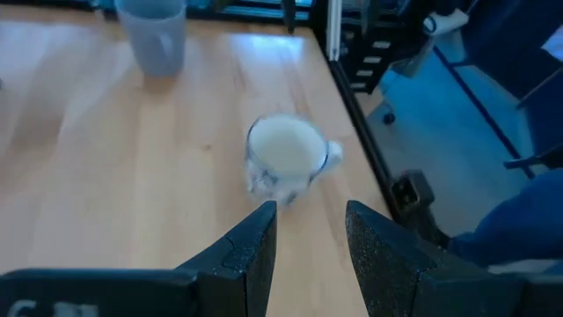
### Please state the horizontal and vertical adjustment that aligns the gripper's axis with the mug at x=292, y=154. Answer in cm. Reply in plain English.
Shift 0.2 cm left and 4.1 cm down.

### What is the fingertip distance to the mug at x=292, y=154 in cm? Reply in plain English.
Something like 19.6 cm.

